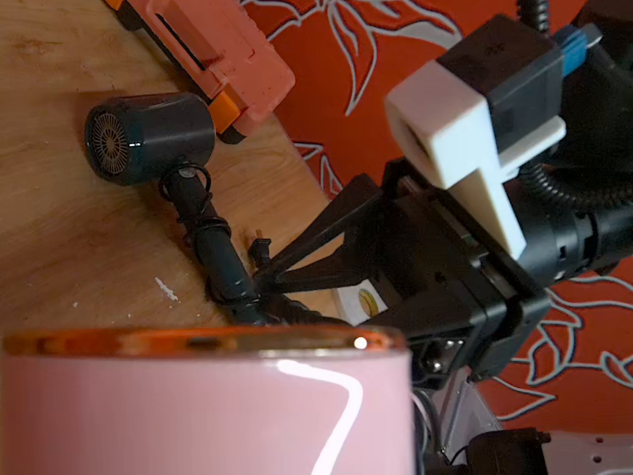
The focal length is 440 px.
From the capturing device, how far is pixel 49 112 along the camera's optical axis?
0.372 metres

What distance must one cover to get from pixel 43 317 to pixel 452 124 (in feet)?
0.912

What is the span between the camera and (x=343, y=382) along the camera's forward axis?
0.212 feet

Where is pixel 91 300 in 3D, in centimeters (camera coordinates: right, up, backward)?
(-17.8, -4.7, -31.9)

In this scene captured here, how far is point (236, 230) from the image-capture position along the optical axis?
20.01 inches

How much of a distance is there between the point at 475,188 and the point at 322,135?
60.2 centimetres

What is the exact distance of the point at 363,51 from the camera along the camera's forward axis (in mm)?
730

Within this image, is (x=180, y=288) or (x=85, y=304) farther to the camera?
(x=180, y=288)

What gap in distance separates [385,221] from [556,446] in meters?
0.345

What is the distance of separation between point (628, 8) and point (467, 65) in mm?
80

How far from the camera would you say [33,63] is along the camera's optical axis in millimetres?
383

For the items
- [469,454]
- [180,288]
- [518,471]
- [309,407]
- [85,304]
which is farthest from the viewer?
[469,454]

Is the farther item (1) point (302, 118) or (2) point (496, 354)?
(1) point (302, 118)

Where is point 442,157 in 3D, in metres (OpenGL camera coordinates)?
(0.042, 0.026, -0.180)

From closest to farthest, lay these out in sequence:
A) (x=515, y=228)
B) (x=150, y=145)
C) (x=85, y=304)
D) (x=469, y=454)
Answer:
(x=515, y=228), (x=85, y=304), (x=150, y=145), (x=469, y=454)

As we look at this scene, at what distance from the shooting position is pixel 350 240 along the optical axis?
263mm

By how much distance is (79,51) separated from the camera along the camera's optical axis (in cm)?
44.1

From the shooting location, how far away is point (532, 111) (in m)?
0.187

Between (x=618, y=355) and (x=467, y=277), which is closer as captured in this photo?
(x=467, y=277)

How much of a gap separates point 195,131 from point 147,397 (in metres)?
0.394

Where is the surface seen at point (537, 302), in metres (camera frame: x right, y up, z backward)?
(0.092, -0.028, -0.225)

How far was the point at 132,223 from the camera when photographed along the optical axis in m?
0.391

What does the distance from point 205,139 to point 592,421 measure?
2.271 ft
